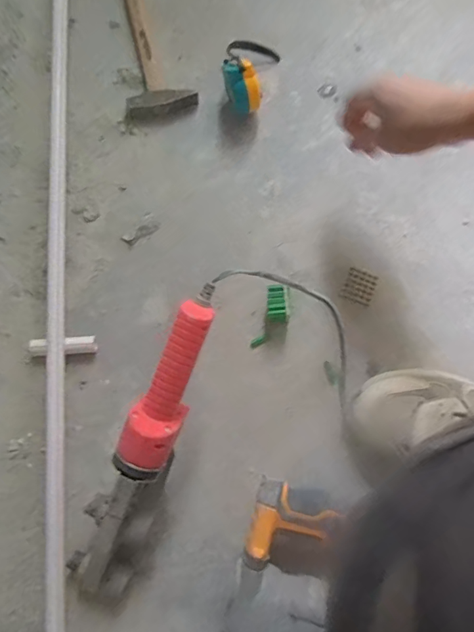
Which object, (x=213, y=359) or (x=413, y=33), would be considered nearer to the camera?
(x=213, y=359)

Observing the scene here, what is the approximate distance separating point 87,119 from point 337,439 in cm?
55.4

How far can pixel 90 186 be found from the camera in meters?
0.621

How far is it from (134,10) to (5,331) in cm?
50.3

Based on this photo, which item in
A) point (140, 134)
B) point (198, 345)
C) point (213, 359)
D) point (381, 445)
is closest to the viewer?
point (198, 345)

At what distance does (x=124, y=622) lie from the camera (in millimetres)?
518

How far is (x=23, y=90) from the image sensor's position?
2.096 ft

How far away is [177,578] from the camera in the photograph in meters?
0.530

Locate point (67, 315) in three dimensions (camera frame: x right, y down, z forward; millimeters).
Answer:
(-213, 0, 571)

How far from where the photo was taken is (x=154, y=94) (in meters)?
0.639

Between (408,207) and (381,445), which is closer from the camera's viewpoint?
(381,445)

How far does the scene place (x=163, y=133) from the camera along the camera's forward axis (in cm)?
64.4

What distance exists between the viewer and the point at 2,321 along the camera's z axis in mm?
560

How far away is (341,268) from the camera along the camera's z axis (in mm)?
603

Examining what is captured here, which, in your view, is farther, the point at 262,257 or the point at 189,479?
the point at 262,257

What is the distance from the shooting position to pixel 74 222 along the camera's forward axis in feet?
1.990

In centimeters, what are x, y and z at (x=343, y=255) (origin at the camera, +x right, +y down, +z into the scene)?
(14.1, -8.0, 60.6)

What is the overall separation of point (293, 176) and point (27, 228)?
0.365 meters

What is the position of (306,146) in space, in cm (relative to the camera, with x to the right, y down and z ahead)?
(9.9, -23.9, 64.3)

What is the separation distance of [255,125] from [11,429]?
51.6cm

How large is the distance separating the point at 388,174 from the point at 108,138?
0.392 meters

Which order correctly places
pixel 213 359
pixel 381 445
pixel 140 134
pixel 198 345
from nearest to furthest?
1. pixel 198 345
2. pixel 381 445
3. pixel 213 359
4. pixel 140 134

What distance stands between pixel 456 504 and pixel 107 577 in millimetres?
460
